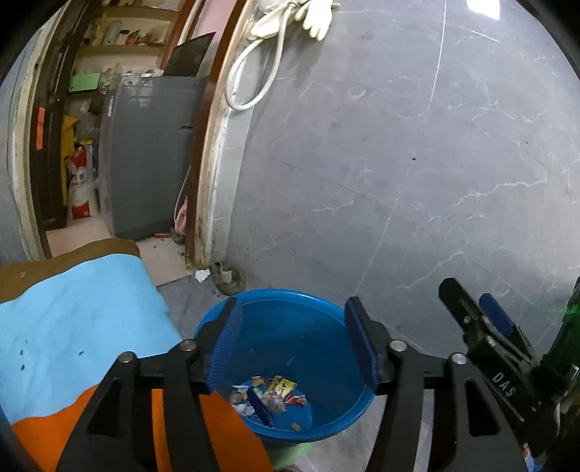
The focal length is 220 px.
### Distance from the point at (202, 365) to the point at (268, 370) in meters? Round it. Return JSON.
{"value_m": 0.47}

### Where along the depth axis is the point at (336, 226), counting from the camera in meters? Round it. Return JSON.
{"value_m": 0.62}

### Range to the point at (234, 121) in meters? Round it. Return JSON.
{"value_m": 0.70}

